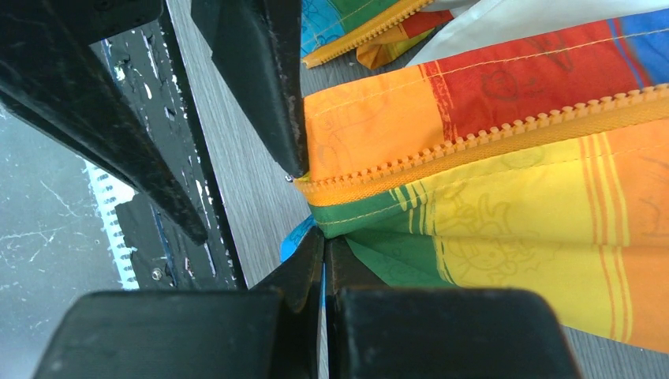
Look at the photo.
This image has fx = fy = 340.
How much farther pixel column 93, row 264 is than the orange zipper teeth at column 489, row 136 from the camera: 23 cm.
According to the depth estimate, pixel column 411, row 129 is 11 cm from the camera.
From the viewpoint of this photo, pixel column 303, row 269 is 9 cm away.
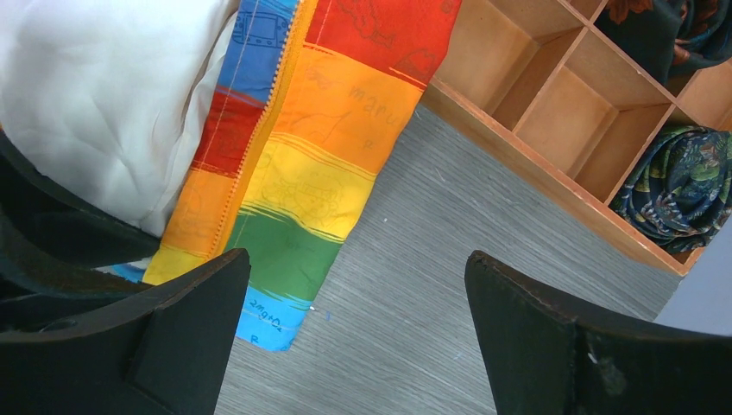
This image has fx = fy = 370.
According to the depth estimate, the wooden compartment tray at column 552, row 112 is 28 cm from the camera.
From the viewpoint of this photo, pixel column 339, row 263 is 28 cm away.
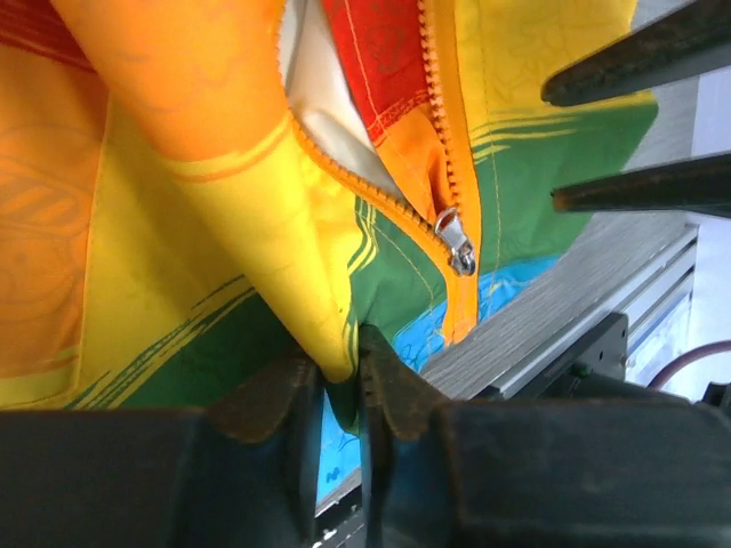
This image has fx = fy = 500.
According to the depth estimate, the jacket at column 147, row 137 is 8 cm from the camera.
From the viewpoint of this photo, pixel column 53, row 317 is 10 cm away.
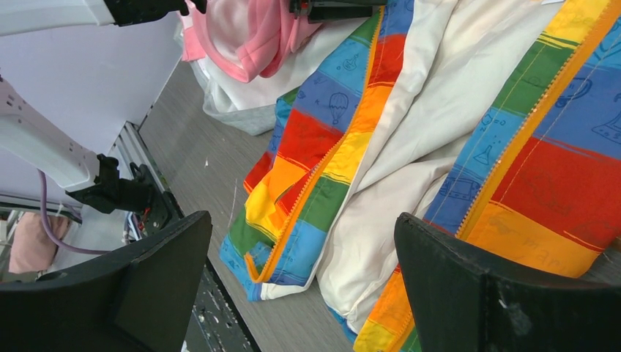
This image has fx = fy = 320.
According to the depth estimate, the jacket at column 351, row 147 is 31 cm from the camera.
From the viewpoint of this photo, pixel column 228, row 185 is 53 cm away.
